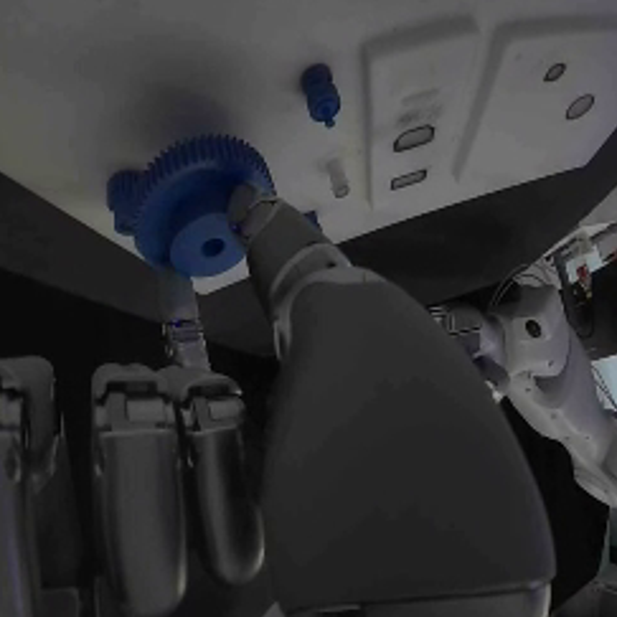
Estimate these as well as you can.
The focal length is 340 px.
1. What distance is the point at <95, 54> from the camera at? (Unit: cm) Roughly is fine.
Roughly 9 centimetres.
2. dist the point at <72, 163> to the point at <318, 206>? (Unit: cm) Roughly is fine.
Roughly 16 centimetres.
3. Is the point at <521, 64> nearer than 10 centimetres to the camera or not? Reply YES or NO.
NO.
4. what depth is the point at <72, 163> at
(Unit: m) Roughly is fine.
Roughly 0.13 metres.
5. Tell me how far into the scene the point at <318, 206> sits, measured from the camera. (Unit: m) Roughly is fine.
Roughly 0.23 metres.
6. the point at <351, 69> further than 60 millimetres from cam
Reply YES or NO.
YES.
